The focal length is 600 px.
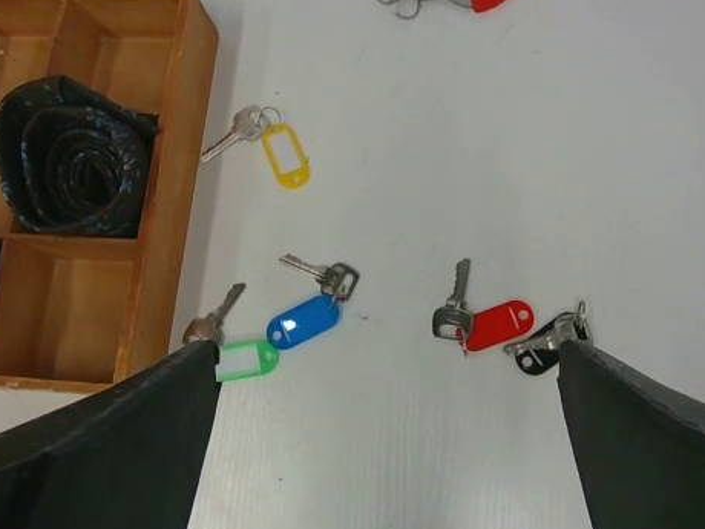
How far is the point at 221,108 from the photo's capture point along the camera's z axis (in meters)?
0.42

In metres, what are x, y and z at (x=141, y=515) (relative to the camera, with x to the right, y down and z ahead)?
(-0.036, 0.044, 0.104)

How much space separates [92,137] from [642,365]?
1.157 ft

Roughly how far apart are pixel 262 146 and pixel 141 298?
13.0 centimetres

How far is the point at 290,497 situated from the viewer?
13.81 inches

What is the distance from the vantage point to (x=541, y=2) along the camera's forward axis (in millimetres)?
406

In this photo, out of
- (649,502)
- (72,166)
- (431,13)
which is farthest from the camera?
(431,13)

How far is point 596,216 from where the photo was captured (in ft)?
1.19

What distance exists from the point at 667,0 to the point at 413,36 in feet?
0.57

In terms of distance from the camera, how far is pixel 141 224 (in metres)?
0.35

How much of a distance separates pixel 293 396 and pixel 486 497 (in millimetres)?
128

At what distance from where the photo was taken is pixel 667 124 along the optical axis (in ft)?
1.22

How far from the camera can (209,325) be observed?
0.38 m

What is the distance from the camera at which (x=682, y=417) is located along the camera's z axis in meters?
0.09

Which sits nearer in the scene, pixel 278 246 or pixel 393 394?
pixel 393 394

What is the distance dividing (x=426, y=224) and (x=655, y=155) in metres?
0.15

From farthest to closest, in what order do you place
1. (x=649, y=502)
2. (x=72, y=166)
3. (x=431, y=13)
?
(x=431, y=13) → (x=72, y=166) → (x=649, y=502)

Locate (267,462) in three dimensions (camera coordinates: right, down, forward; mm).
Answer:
(-51, 118, 358)

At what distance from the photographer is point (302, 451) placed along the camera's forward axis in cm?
35.6

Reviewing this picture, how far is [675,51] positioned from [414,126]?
0.18 m

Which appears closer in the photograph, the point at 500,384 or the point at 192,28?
the point at 500,384

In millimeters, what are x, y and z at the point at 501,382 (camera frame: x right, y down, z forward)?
(89, 70, 348)
